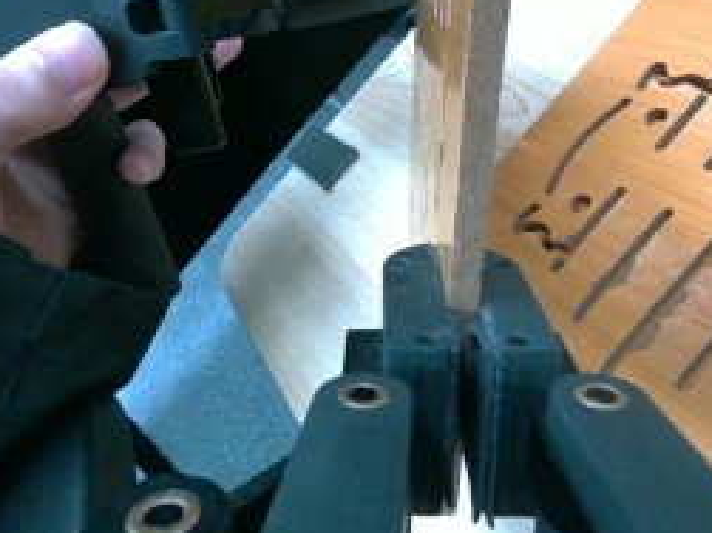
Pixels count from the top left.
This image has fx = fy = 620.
how about pixel (x=89, y=216), is it farther than 4 inches from the camera
Answer:
Yes
how about pixel (x=534, y=398), is it farther than 5 inches from the camera
Answer:
No
how about pixel (x=653, y=435), is it farther than 5.5 inches from the camera
Answer:
No
how about pixel (x=239, y=432), is it farther than 30 inches from the camera
Answer:
Yes
how about pixel (x=41, y=361), is it farther than 17 inches from the camera
Answer:
No
how about pixel (x=330, y=327), is it farther than 20 inches from the camera
Answer:
No
Distance, pixel (x=364, y=426) to pixel (x=653, y=435)?
Answer:
1.2 inches
What's the 3D distance pixel (x=41, y=361) to pixel (x=330, y=327)?
Answer:
3.5 inches
